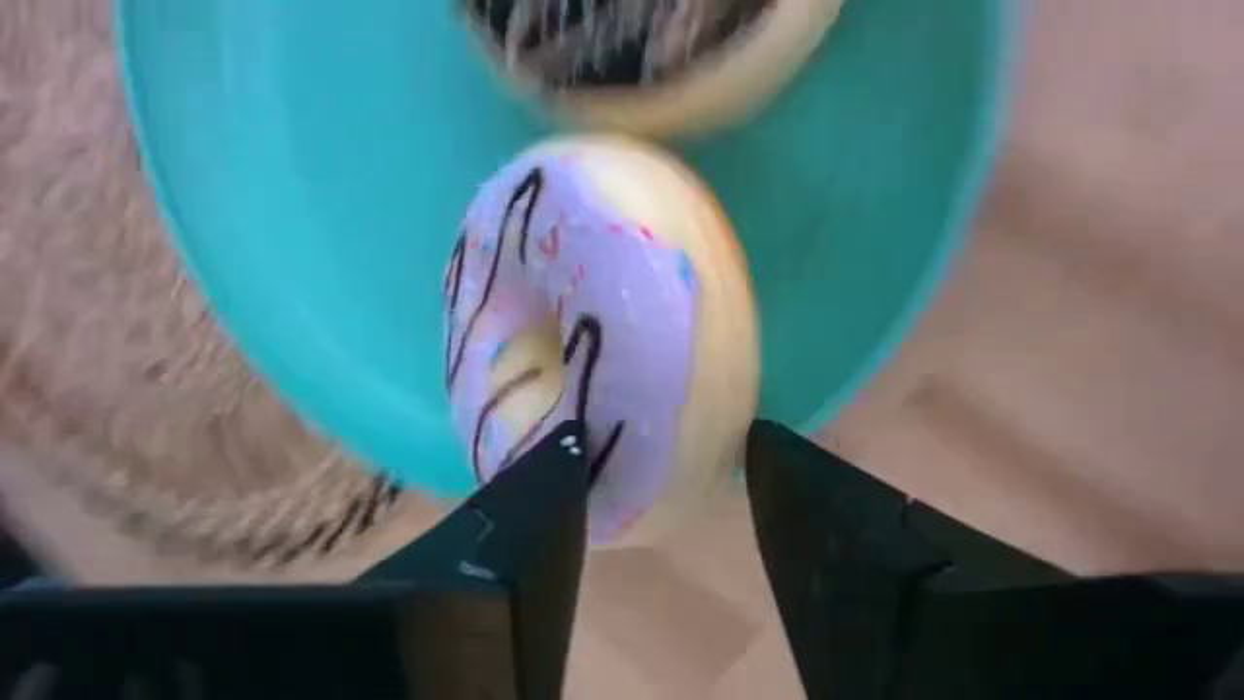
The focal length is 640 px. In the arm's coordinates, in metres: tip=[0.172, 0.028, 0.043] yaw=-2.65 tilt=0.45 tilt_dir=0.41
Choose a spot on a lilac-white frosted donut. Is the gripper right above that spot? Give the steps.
Lilac-white frosted donut: pixel (582, 360)
Where the gripper would land: (677, 453)
Gap right in the picture ≈ -0.011 m
Gap up in the picture ≈ 0.020 m
Picture right, in the arm's axes = (cos(yaw), sin(yaw)) = (cos(-2.65), sin(-2.65)) = (-0.882, -0.472)
Picture up, in the arm's axes = (-sin(yaw), cos(yaw)) = (0.472, -0.882)
Move = gap right × picture right + gap up × picture up = -0.011 × (-0.882, -0.472) + 0.020 × (0.472, -0.882) = (0.019, -0.012) m
New position = tip + move = (0.172, 0.028) + (0.019, -0.012) = (0.191, 0.016) m
Length of the move = √(0.019² + (-0.012)²) = 0.022 m
Lined up (within 0.02 m)? 0.022 ≥ 0.02, so no
